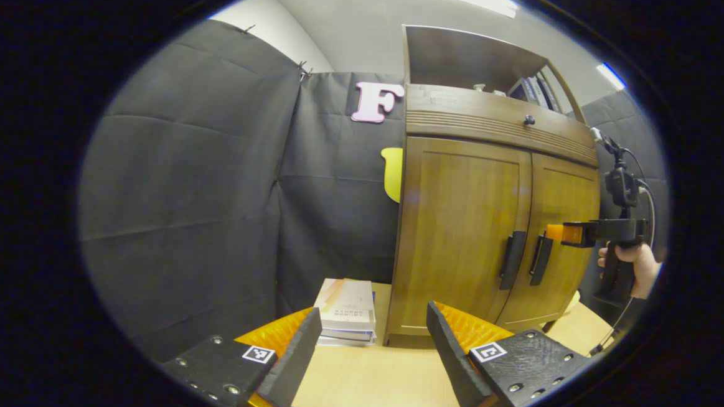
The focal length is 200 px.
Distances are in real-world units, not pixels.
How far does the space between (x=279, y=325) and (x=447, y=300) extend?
1.148 feet

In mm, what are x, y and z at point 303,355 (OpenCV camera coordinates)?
(-34, 94, 75)

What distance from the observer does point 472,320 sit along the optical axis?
0.280 ft

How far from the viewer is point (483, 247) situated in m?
0.30

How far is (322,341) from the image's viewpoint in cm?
35.0

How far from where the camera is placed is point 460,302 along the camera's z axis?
31.7 centimetres

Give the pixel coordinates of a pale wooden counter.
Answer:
[372, 383]

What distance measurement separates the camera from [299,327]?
0.09 m

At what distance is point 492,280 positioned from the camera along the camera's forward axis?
0.30m

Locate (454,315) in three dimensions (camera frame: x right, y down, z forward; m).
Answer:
(0.057, 0.079, 0.096)

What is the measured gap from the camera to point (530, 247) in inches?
10.76

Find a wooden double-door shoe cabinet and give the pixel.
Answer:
(465, 234)

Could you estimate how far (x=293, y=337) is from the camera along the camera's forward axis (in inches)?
3.04
